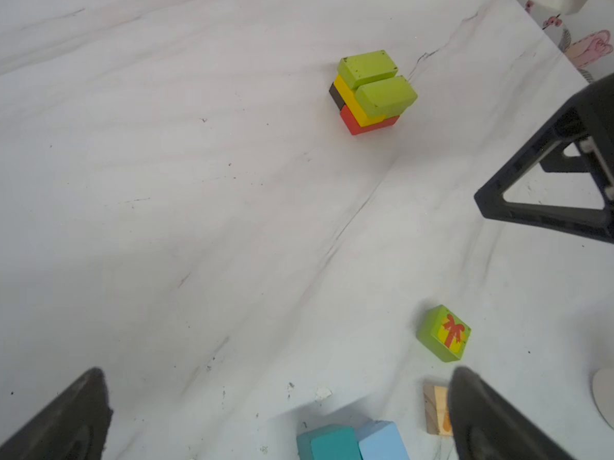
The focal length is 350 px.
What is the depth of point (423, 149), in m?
0.393
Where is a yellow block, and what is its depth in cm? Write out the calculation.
Location: (344, 89)
Endpoints: (336, 89), (375, 123)
Apparent size = √((375 - 336)² + (123 - 89)²) = 52 px
True size ≈ 5.7 cm
Depth = focal length × true size / apparent size = 350 × 5.7 / 52 = 38.4 cm
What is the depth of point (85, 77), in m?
0.330
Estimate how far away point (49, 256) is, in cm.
25.1
